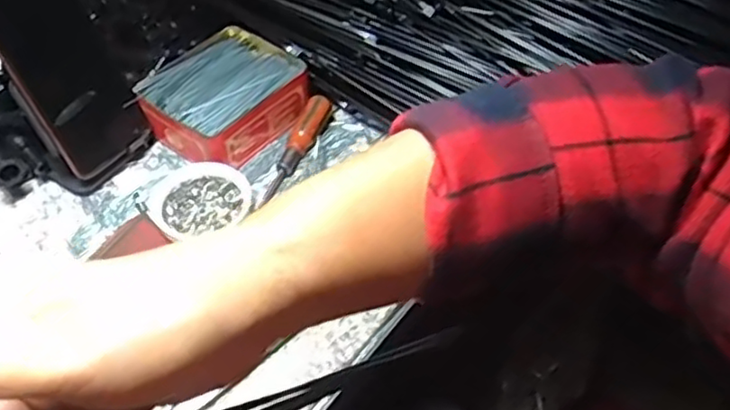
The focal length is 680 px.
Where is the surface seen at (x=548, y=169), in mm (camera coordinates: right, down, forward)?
(70, -13, 263)

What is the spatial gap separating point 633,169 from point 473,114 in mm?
67

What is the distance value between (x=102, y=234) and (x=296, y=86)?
201 millimetres

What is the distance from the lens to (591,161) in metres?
0.267

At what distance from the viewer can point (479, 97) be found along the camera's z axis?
10.65 inches

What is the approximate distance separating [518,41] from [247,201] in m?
0.254

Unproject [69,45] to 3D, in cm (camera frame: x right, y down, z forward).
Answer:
(-23.2, -12.6, 53.3)

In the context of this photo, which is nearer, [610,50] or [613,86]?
[613,86]

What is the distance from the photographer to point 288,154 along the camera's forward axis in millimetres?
561

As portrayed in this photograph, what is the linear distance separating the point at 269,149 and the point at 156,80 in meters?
0.112

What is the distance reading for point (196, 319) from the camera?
8.19 inches

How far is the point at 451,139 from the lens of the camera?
253 millimetres

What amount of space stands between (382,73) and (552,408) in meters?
0.688

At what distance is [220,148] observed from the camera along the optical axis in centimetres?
53.7

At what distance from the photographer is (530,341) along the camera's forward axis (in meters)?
0.999

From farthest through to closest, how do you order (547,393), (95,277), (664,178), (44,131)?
1. (547,393)
2. (44,131)
3. (664,178)
4. (95,277)

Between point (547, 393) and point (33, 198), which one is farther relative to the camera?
point (547, 393)

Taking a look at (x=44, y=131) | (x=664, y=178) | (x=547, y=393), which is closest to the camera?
(x=664, y=178)

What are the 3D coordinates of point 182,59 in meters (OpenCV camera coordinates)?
(-0.160, -0.127, 0.594)

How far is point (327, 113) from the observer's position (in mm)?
590

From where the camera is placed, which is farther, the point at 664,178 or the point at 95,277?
the point at 664,178

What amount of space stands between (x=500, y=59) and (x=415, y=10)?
0.084 metres

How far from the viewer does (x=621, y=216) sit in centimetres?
27.3
